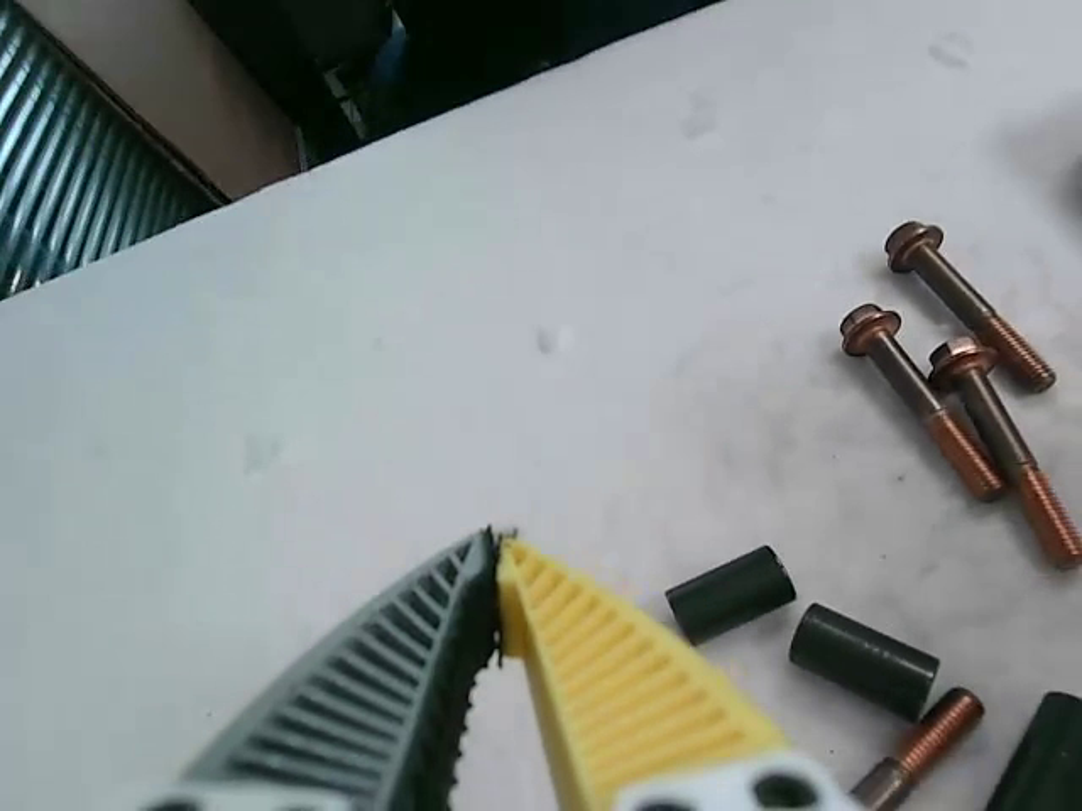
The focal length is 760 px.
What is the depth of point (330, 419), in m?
0.332
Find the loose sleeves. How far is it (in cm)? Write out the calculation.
Pixel: (727, 592)
Opposite edges: (675, 620), (786, 570)
Size in the image = √((786 - 675)² + (620 - 570)²) = 122 px
Actual size ≈ 3.5 cm
Distance from the camera = focal length · actual size / size in the image = 760 · 3.5 / 122 = 21.8 cm
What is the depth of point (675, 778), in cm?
7.8
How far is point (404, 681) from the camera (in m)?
0.092
